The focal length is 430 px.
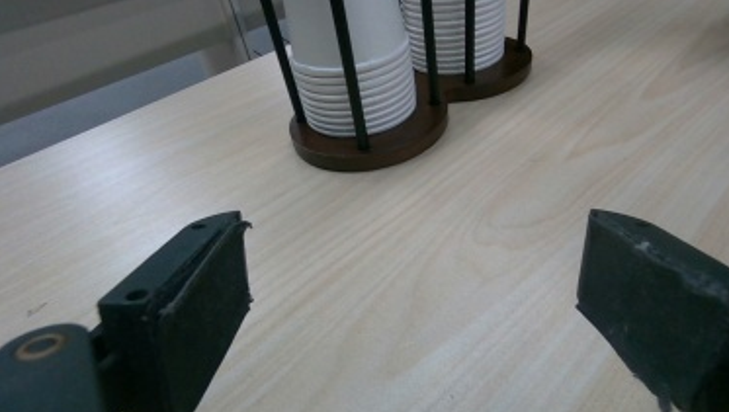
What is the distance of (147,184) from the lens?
27.8 cm

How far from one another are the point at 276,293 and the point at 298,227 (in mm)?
43

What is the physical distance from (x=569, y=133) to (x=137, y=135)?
31.2 cm

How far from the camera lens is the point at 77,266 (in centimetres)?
22.6

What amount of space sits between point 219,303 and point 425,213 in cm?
14.1

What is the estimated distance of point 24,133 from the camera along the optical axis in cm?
137.1

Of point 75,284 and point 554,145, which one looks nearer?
point 75,284

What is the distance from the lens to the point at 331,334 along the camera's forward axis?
6.56 inches

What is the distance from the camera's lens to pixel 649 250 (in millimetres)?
73

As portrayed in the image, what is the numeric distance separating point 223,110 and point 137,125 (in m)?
0.072

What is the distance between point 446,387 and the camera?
14.3 centimetres

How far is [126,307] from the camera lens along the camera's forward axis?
0.063 meters

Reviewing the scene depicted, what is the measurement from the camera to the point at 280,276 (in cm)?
19.5

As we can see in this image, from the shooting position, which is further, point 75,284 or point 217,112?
point 217,112

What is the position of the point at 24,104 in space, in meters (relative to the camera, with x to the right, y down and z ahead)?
(-1.018, -0.305, 1.300)

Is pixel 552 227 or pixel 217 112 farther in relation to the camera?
pixel 217 112

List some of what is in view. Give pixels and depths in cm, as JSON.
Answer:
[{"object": "holder", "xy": [368, 147], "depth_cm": 24.5}]

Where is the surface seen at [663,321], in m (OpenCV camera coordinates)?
(0.051, 0.020, 0.069)
